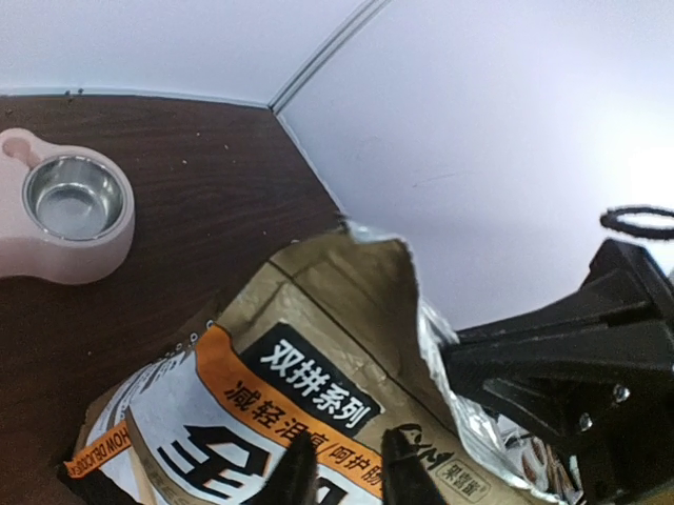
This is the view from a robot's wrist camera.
fingertips to the pink double bowl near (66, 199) under 80 cm? (Y/N)
Y.
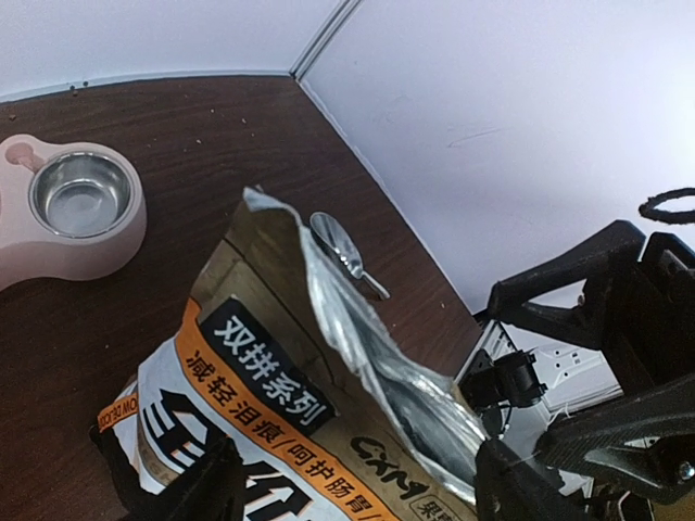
fingertips to the bag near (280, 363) under 2.6 cm? (Y/N)
N.
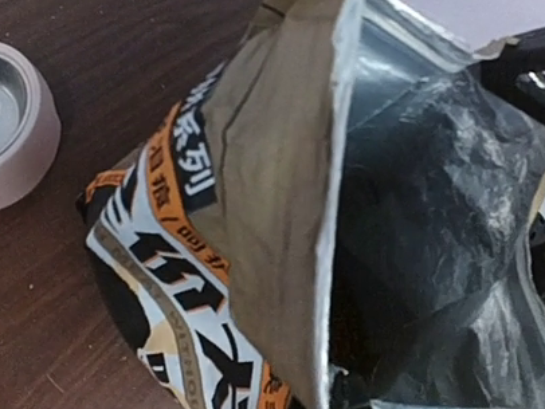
fingertips to the bag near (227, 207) under 4 cm? (Y/N)
N.
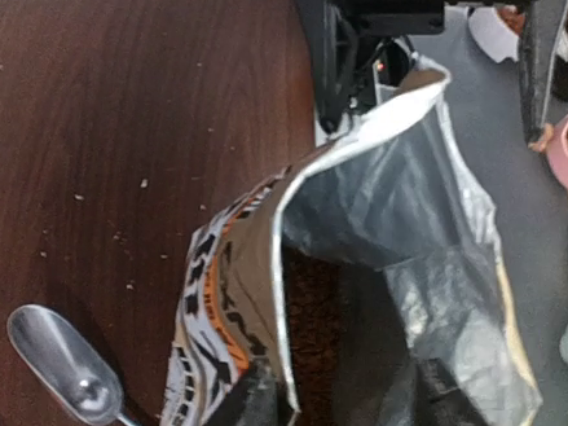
fingertips to the shiny metal scoop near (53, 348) under 10 cm? (Y/N)
N.
